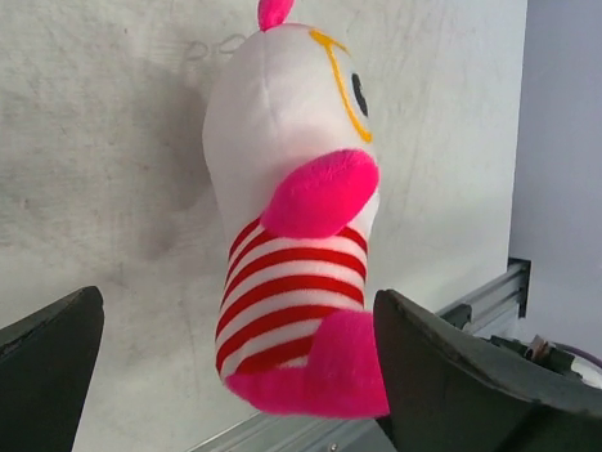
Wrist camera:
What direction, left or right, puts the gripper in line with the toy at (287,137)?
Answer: Right
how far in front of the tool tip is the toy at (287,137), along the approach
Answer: 2.9 inches
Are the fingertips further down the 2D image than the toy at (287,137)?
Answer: Yes
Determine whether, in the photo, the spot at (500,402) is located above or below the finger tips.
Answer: Below
